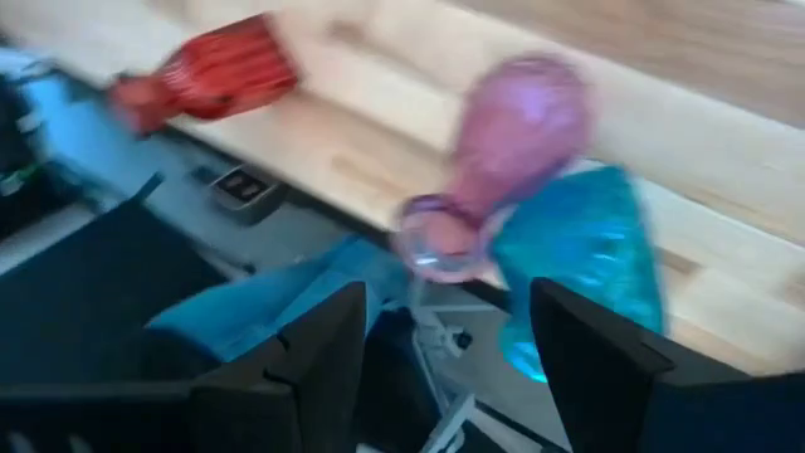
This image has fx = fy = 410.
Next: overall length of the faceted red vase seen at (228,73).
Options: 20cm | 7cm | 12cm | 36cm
12cm

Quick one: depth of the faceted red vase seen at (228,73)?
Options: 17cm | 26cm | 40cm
26cm

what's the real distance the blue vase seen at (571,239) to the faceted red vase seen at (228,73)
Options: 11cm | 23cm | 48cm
23cm

